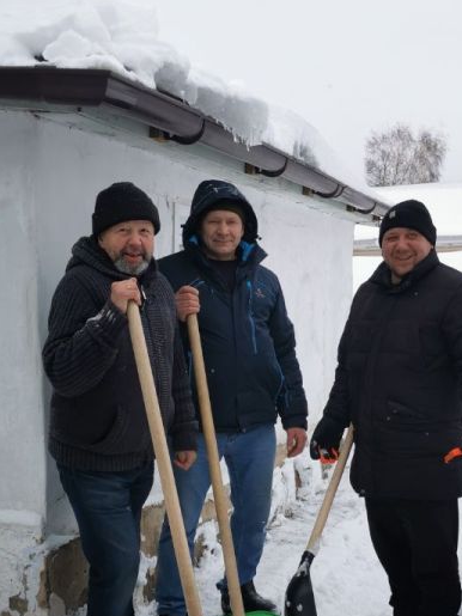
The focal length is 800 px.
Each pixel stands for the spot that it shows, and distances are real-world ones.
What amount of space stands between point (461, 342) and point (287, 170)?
2.16m

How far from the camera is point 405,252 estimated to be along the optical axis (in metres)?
3.14

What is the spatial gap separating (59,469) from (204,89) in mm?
1760

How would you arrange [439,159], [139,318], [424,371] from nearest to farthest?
[139,318]
[424,371]
[439,159]

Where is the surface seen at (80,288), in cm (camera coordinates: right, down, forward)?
(-50, -6, 272)

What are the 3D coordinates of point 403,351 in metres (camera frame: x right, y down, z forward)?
(0.67, 0.17, 3.06)

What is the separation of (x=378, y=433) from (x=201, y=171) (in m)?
2.24

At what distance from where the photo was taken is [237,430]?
3.41m

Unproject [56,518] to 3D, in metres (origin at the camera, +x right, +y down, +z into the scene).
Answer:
(-0.74, 0.89, 3.32)

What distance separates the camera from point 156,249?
4.31m

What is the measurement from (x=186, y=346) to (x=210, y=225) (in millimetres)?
509

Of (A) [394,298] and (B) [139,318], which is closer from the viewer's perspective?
(B) [139,318]

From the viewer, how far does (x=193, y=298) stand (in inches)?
127

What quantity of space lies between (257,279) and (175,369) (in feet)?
2.18

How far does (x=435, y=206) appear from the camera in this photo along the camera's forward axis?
24.7 metres

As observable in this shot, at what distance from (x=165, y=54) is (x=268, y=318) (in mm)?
1174

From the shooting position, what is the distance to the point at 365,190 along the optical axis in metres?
6.48

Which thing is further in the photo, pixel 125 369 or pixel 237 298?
pixel 237 298

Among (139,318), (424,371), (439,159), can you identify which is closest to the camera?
(139,318)

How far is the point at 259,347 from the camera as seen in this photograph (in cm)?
349

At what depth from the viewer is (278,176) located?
4966 millimetres

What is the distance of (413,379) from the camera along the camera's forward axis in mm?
3038

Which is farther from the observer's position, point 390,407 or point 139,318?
point 390,407
